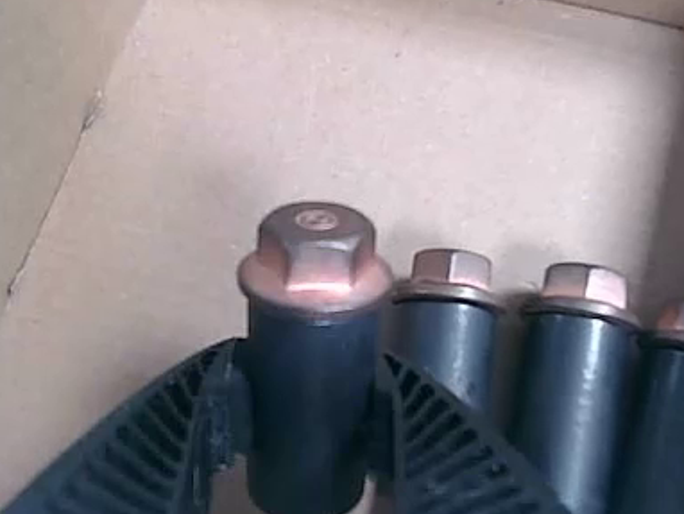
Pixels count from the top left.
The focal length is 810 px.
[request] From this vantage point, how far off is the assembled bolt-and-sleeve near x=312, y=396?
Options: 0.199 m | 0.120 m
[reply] 0.120 m
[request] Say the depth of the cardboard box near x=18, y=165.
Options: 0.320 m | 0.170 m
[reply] 0.170 m
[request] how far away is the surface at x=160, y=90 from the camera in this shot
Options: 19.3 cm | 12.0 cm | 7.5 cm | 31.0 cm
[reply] 19.3 cm
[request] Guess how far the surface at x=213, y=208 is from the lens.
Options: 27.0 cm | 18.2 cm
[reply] 18.2 cm
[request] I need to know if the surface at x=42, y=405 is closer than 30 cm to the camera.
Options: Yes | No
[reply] Yes
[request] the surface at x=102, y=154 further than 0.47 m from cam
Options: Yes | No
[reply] No
